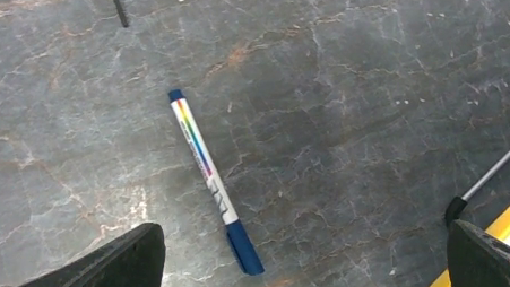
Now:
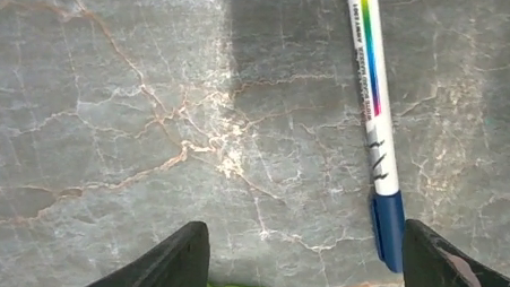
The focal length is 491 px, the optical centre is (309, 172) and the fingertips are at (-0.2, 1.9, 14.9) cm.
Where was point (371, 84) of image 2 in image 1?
[202, 160]
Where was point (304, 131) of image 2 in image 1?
[174, 200]
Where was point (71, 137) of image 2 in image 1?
[27, 241]
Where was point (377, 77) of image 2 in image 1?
[204, 156]
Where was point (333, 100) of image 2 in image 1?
[186, 178]
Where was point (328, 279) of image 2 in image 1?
out of view
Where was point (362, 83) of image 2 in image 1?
[197, 160]
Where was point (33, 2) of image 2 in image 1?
[2, 162]
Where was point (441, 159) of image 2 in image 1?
[259, 197]
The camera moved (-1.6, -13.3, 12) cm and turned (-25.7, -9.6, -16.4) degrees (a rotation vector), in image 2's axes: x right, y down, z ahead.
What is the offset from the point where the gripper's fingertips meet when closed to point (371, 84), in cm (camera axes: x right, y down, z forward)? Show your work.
In image 1: (202, 160)
Lens distortion: small
With the camera's turn undone = (202, 160) rotated by (25.7, 9.6, 16.4) degrees = (321, -96)
Disparity in y = -96 - 84 = -180 px
Pixels from centre = -96 - 172 = -268 px
Depth = (focal length * move down - pixels from centre * move ahead) / disparity = (491 * (-13.3) - (-268) * 12) / (-180) = (-6530.3 - (-3216)) / (-180) = -3314.3 / (-180) = 18.4 cm
Right of the camera = (x - centre x) * depth / focal length = (371 - 309) * 18.4 / 491 = 2.3 cm
Down from the camera = (y - centre y) * depth / focal length = (84 - 172) * 18.4 / 491 = -3.3 cm
From the fingertips = (right, down, depth) - fingertips = (2.3, -3.3, 18.4) - (-0.2, 1.9, 14.9) = (2.5, -5.2, 3.5) cm
Between the fingers? no
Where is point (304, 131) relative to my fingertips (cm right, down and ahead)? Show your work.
In image 1: (174, 200)
Lens distortion: small
With the camera's turn undone = (174, 200) rotated by (25.7, 9.6, 16.4) degrees = (282, -57)
Disparity in y = -57 - 131 = -188 px
Pixels from centre = -57 - 172 = -229 px
Depth = (focal length * move down - pixels from centre * move ahead) / disparity = (491 * (-13.3) - (-229) * 12) / (-188) = (-6530.3 - (-2748)) / (-188) = -3782.3 / (-188) = 20.1 cm
Right of the camera = (x - centre x) * depth / focal length = (304 - 309) * 20.1 / 491 = -0.2 cm
Down from the camera = (y - centre y) * depth / focal length = (131 - 172) * 20.1 / 491 = -1.7 cm
From the fingertips = (right, down, depth) - fingertips = (-0.2, -1.7, 20.1) - (-0.2, 1.9, 14.9) = (0.0, -3.6, 5.2) cm
Between the fingers? no
